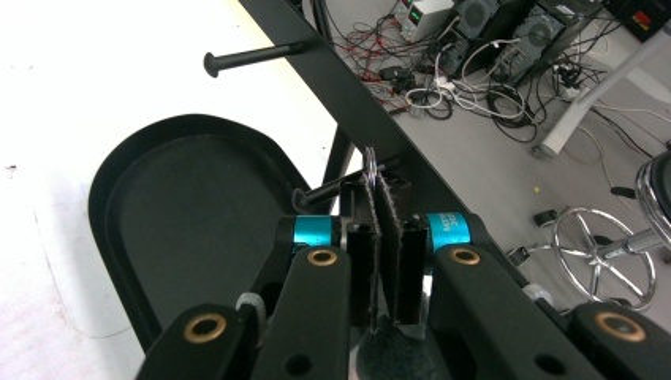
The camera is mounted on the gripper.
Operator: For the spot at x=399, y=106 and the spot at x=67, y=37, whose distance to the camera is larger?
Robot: the spot at x=399, y=106
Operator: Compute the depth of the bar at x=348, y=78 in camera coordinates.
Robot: approx. 12.9 cm
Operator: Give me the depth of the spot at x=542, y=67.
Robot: approx. 144.2 cm
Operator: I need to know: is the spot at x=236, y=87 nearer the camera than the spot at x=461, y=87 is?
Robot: yes
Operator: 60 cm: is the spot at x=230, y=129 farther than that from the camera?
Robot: no
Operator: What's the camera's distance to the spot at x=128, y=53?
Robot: approx. 36.2 cm
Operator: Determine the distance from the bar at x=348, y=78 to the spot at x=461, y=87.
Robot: approx. 148.9 cm
